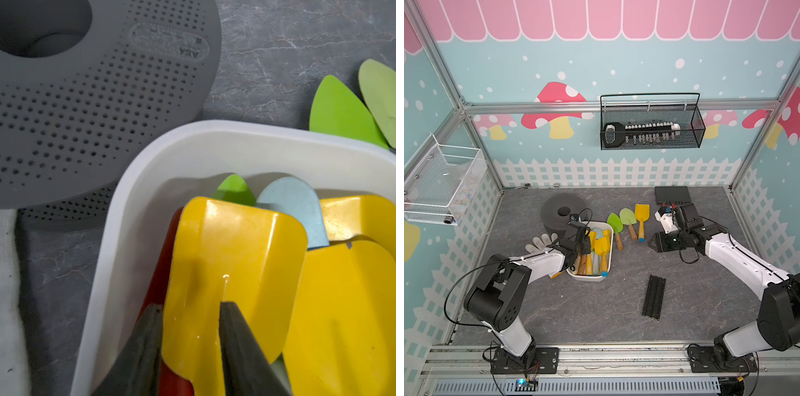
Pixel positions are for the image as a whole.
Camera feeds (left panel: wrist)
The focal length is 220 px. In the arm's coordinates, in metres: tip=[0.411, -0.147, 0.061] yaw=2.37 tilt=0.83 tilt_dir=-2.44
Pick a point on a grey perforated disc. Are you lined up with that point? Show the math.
Grey perforated disc: pixel (5, 119)
Spot straight below the gripper: (185, 313)
Error right in the image ≈ -0.081 m
Error up in the image ≈ 0.075 m
Image right, in the arm's axes = (cos(yaw), sin(yaw)) = (cos(2.37), sin(2.37)) = (-0.717, 0.697)
Image up, in the arm's axes = (-sin(yaw), cos(yaw)) = (-0.697, -0.717)
Move = error right × image right + error up × image up = -0.081 × (-0.717, 0.697) + 0.075 × (-0.697, -0.717) = (0.006, -0.110) m
Goal = tip + move = (0.411, -0.147) + (0.006, -0.110) = (0.417, -0.257) m
Length of the move = √(0.006² + (-0.110)²) = 0.110 m
Lined up (within 0.02 m)? 0.110 ≥ 0.02, so no
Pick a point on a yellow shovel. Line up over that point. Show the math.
Yellow shovel: pixel (238, 257)
Spot straight below the gripper: (185, 313)
Error right in the image ≈ 0.027 m
Error up in the image ≈ 0.024 m
Image right, in the arm's axes = (cos(yaw), sin(yaw)) = (cos(2.37), sin(2.37)) = (-0.717, 0.697)
Image up, in the arm's axes = (-sin(yaw), cos(yaw)) = (-0.697, -0.717)
Move = error right × image right + error up × image up = 0.027 × (-0.717, 0.697) + 0.024 × (-0.697, -0.717) = (-0.036, 0.002) m
Goal = tip + move = (0.411, -0.147) + (-0.036, 0.002) = (0.375, -0.145) m
Length of the move = √((-0.036)² + 0.002²) = 0.036 m
Lined up before moving (within 0.02 m)? 0.036 ≥ 0.02, so no
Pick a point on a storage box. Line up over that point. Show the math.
Storage box: pixel (210, 137)
Spot straight below the gripper: (185, 313)
Error right in the image ≈ 0.009 m
Error up in the image ≈ 0.073 m
Image right, in the arm's axes = (cos(yaw), sin(yaw)) = (cos(2.37), sin(2.37)) = (-0.717, 0.697)
Image up, in the arm's axes = (-sin(yaw), cos(yaw)) = (-0.697, -0.717)
Move = error right × image right + error up × image up = 0.009 × (-0.717, 0.697) + 0.073 × (-0.697, -0.717) = (-0.057, -0.046) m
Goal = tip + move = (0.411, -0.147) + (-0.057, -0.046) = (0.354, -0.193) m
Length of the move = √((-0.057)² + (-0.046)²) = 0.073 m
Lined up before moving (within 0.02 m)? 0.073 ≥ 0.02, so no
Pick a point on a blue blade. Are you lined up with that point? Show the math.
Blue blade: pixel (293, 206)
Spot straight below the gripper: (185, 313)
Error right in the image ≈ 0.061 m
Error up in the image ≈ 0.051 m
Image right, in the arm's axes = (cos(yaw), sin(yaw)) = (cos(2.37), sin(2.37)) = (-0.717, 0.697)
Image up, in the arm's axes = (-sin(yaw), cos(yaw)) = (-0.697, -0.717)
Move = error right × image right + error up × image up = 0.061 × (-0.717, 0.697) + 0.051 × (-0.697, -0.717) = (-0.079, 0.006) m
Goal = tip + move = (0.411, -0.147) + (-0.079, 0.006) = (0.332, -0.141) m
Length of the move = √((-0.079)² + 0.006²) = 0.079 m
Lined up (within 0.02 m)? 0.079 ≥ 0.02, so no
